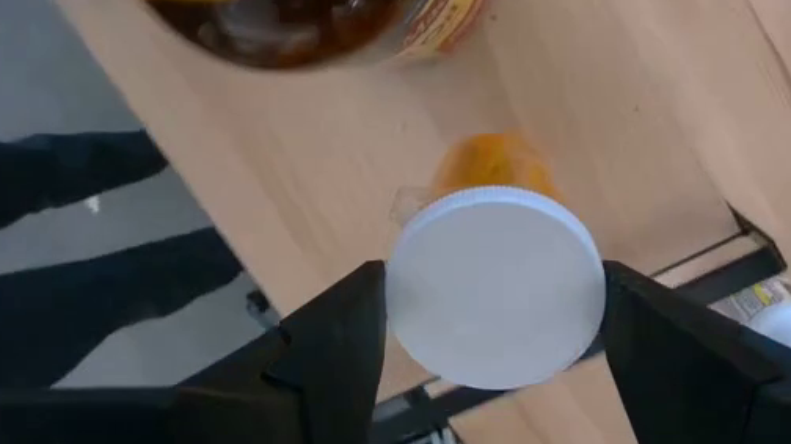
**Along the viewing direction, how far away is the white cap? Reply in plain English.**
It's 0.100m away.

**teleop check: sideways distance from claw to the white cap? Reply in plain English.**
Estimate: 0.001m to the left.

